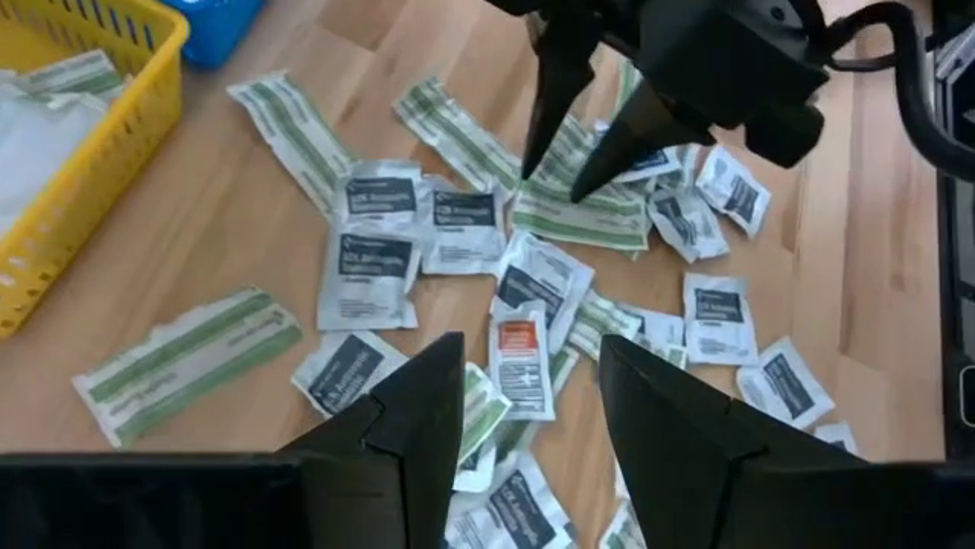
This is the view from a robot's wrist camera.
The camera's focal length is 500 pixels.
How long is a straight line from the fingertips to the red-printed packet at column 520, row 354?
Around 148 mm to the red-printed packet at column 520, row 354.
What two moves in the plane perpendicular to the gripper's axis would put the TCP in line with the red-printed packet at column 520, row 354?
It's 5 mm to the right and 69 mm down in the gripper's frame.
